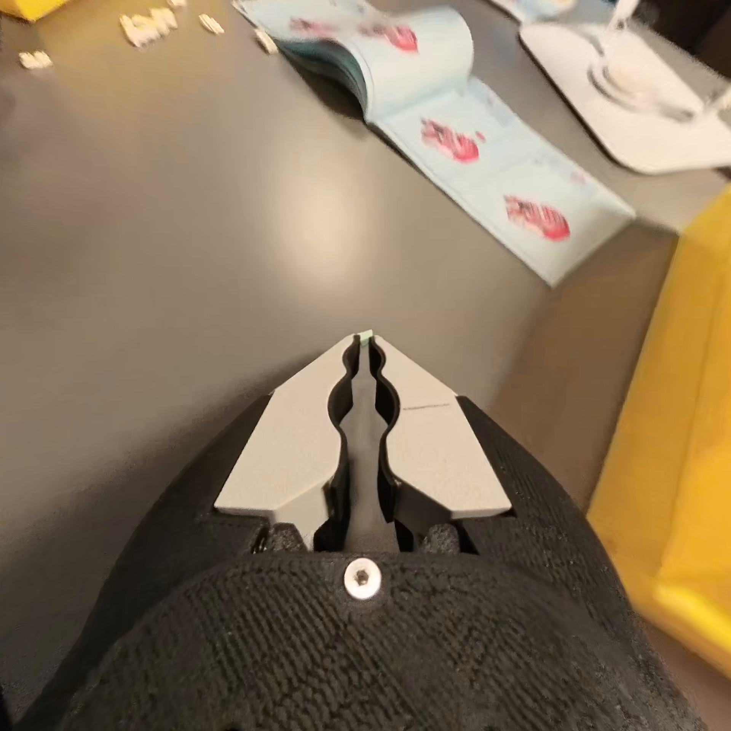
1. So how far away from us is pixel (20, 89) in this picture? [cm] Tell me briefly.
The camera sees pixel (20, 89) at a depth of 21.6 cm.
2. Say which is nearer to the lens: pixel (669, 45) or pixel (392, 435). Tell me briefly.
Looking at pixel (669, 45) and pixel (392, 435), what sits nearer the lens is pixel (392, 435).
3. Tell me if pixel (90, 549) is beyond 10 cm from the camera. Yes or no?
yes
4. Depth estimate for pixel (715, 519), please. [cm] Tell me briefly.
Measured from the camera, pixel (715, 519) is 9.5 cm away.
